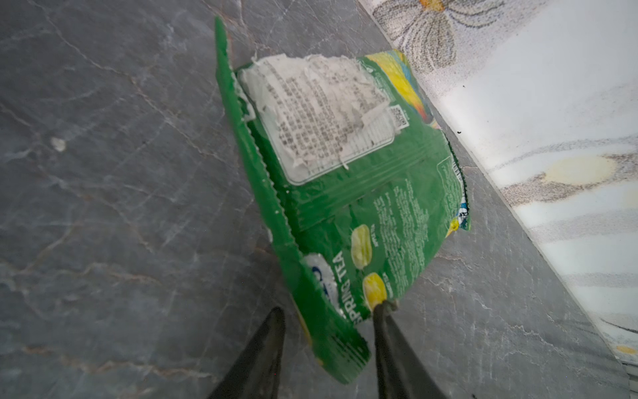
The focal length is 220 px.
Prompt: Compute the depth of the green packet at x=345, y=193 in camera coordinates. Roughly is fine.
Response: Approx. 4 inches

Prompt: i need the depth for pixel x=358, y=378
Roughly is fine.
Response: Approx. 5 inches

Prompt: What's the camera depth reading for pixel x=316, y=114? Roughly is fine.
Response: Approx. 4 inches

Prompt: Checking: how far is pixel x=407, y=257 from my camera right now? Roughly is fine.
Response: Approx. 4 inches

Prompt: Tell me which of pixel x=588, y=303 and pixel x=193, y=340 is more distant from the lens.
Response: Pixel x=588, y=303

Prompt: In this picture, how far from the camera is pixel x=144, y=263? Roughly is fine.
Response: Approx. 3 inches

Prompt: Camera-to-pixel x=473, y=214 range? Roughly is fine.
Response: Approx. 8 inches

